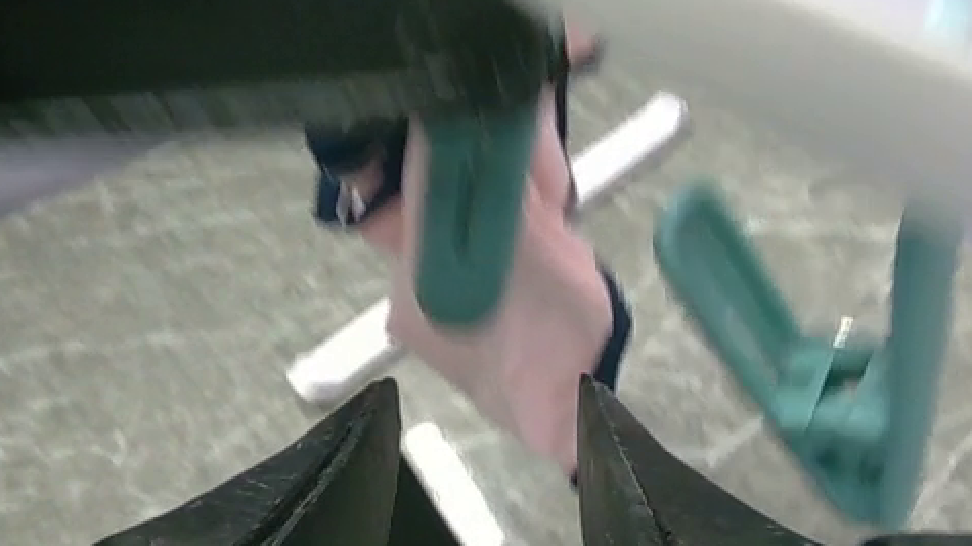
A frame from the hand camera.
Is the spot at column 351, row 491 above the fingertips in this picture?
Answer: no
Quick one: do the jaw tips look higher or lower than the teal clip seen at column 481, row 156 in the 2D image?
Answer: lower
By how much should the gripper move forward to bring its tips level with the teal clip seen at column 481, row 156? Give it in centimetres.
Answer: 0.6
